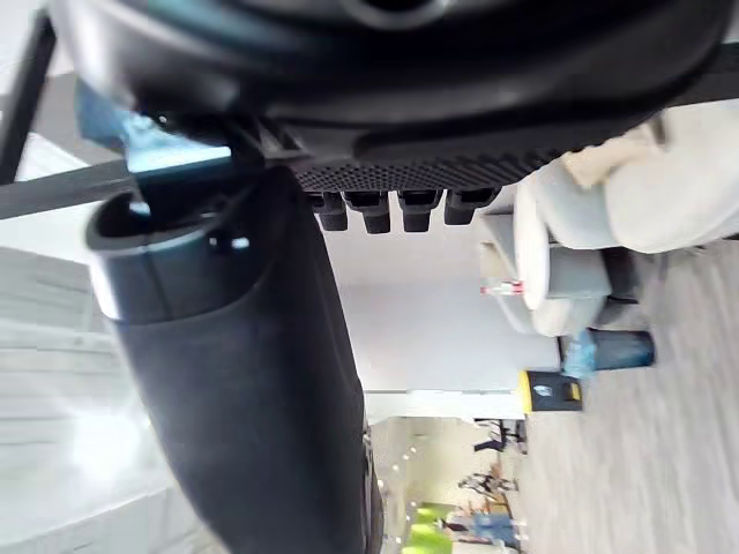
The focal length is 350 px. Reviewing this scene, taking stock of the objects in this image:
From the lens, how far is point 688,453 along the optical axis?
126.5 centimetres

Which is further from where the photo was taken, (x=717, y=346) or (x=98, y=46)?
(x=717, y=346)

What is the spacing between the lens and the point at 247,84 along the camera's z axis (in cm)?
4.5

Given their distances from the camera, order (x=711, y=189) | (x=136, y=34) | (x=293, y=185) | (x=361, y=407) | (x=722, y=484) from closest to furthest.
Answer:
1. (x=136, y=34)
2. (x=293, y=185)
3. (x=361, y=407)
4. (x=711, y=189)
5. (x=722, y=484)

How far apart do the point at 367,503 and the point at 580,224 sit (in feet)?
4.12

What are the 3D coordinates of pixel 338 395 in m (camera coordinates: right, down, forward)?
(-0.007, 0.021, 0.065)

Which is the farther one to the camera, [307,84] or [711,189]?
[711,189]

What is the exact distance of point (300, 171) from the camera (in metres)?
0.07

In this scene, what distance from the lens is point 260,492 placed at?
0.06 meters

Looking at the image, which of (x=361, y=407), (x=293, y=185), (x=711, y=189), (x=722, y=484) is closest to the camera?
(x=293, y=185)

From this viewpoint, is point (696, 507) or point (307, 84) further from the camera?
point (696, 507)

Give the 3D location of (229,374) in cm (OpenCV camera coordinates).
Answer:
(-2.1, 1.3, 4.9)

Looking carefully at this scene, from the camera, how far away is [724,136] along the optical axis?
0.59 metres

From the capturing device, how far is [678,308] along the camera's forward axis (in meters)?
1.28

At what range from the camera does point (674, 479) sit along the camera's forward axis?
1.35 m

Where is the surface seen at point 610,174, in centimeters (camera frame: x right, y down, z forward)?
(61.6, -28.3, 91.2)

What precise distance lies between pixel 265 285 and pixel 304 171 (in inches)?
1.16

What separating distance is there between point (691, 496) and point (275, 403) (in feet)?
6.10

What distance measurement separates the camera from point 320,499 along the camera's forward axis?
0.197ft

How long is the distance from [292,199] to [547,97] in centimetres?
4.1

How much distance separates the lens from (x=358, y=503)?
7.0cm

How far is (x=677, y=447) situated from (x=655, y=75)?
72.96 inches

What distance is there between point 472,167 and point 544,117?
21mm
